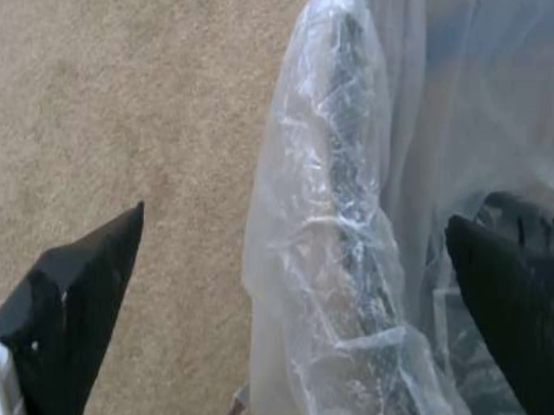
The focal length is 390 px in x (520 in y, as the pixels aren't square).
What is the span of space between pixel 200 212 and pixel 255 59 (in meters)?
0.142

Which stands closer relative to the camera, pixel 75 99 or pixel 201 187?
pixel 201 187

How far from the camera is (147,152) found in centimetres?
42.1

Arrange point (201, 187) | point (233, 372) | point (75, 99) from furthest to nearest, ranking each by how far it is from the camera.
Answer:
point (75, 99) → point (201, 187) → point (233, 372)

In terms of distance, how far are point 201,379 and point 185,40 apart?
288mm

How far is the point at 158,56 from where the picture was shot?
0.458 metres

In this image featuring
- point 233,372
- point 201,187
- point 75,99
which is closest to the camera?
point 233,372

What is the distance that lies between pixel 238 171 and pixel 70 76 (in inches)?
9.54

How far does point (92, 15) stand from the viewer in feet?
1.626

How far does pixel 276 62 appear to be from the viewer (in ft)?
1.408

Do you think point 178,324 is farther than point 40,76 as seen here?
No

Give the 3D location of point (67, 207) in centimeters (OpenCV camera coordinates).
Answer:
(-22.7, 0.0, 41.7)

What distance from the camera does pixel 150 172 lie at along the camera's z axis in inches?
16.28

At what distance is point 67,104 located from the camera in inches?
18.09

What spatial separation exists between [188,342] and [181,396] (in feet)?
0.118

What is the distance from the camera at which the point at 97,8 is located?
49.7cm

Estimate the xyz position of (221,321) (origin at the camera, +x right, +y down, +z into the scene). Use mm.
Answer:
(-51, 78, 353)

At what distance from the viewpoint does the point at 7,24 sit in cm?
51.9

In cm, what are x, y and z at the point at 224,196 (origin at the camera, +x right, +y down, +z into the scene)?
(-5.3, -0.8, 39.2)

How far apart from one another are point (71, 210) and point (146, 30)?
183 millimetres

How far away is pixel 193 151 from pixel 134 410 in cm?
19.8

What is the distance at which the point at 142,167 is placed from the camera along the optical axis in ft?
1.366

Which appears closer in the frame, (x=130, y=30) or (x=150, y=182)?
(x=150, y=182)
